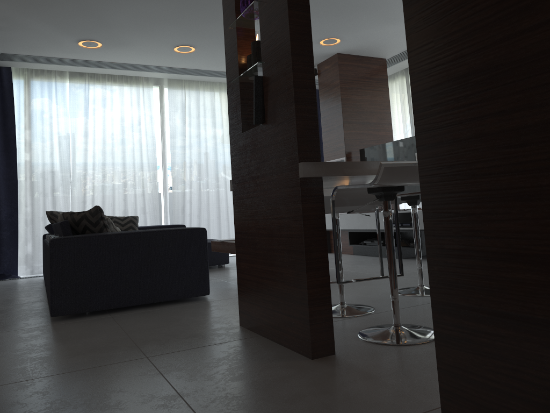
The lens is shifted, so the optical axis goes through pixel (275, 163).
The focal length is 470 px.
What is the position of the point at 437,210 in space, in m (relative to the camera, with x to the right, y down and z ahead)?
(0.43, 0.12, 1.24)

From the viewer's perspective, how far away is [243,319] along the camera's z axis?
2413 millimetres

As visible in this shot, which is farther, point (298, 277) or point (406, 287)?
point (406, 287)

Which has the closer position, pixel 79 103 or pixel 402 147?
pixel 402 147

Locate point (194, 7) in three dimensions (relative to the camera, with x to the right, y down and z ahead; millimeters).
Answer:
(-766, -1485, 4497)

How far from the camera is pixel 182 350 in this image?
6.75ft

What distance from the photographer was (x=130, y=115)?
652cm

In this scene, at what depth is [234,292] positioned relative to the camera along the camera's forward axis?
11.6 feet

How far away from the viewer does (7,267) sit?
561cm

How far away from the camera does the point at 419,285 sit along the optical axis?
3088 mm

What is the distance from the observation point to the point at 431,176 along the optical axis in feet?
4.14

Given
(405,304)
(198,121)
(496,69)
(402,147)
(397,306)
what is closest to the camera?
(496,69)

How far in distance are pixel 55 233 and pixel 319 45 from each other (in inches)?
141

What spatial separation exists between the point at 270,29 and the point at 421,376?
149 centimetres

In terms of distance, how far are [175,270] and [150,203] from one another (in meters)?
3.46

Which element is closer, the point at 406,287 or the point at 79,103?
the point at 406,287

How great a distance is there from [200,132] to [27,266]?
9.18 feet

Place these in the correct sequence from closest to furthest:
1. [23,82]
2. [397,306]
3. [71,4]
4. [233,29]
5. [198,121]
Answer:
[397,306], [233,29], [71,4], [23,82], [198,121]

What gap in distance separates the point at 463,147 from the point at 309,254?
87cm

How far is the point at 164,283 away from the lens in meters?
3.17

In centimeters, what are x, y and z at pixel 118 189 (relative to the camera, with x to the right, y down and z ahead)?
(-210, 33, 637)

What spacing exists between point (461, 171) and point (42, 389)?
5.20 feet

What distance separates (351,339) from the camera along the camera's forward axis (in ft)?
6.80
